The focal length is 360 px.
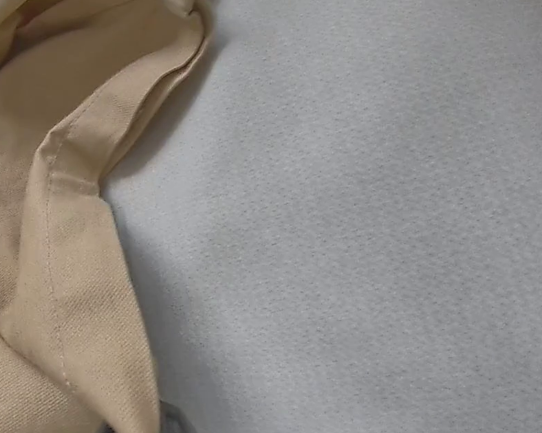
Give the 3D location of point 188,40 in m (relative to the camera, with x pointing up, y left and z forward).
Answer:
(0.061, 0.025, 0.112)

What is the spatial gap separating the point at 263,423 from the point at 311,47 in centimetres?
11.1

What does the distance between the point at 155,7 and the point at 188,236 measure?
8.3 centimetres

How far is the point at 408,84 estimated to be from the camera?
3.84 inches

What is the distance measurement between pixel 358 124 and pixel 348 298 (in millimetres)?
47

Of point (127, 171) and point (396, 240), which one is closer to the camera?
point (396, 240)

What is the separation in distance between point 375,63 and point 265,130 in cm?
3.7

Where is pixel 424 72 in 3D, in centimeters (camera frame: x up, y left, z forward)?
(3.8, -4.4, 9.7)

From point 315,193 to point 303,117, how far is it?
23 mm

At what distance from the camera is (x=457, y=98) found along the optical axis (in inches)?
3.70

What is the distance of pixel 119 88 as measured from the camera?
0.108m

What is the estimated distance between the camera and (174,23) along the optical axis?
112 mm

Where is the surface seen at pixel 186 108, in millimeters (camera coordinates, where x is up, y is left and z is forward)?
(36, 27, 114)

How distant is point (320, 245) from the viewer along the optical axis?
100 millimetres

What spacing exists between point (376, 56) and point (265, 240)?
6.2 centimetres

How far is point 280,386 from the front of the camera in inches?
3.81

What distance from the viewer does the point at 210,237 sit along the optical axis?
0.351 ft

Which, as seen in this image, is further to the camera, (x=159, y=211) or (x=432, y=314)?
(x=159, y=211)

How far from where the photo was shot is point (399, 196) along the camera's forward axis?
0.096 metres

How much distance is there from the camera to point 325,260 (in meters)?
0.099

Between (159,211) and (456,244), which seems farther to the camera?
(159,211)
